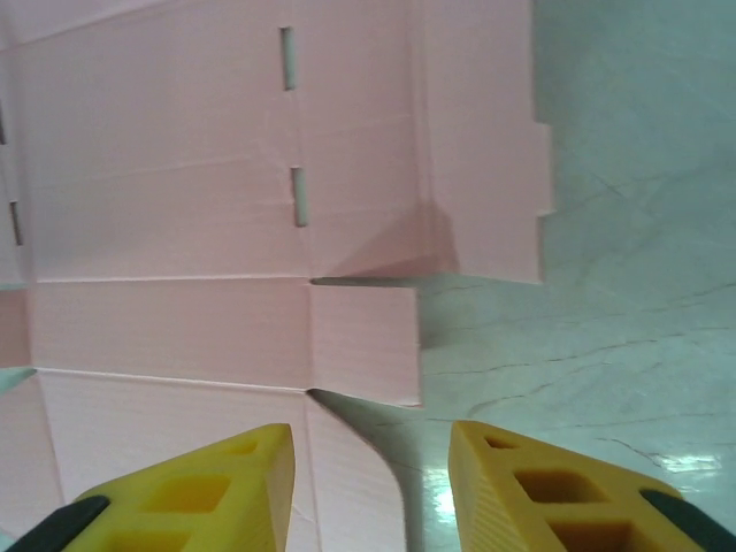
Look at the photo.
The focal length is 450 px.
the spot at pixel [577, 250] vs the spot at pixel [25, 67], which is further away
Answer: Looks like the spot at pixel [25, 67].
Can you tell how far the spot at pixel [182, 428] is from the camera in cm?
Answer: Depth: 19 cm.
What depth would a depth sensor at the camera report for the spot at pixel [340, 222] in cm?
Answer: It's about 15 cm away.
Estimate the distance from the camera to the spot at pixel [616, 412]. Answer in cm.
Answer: I'd say 13 cm.
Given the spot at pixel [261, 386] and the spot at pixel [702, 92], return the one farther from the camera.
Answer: My answer is the spot at pixel [261, 386].
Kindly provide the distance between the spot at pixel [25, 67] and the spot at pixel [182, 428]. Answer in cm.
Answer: Roughly 17 cm.
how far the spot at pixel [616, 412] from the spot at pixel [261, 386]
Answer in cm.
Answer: I'd say 12 cm.
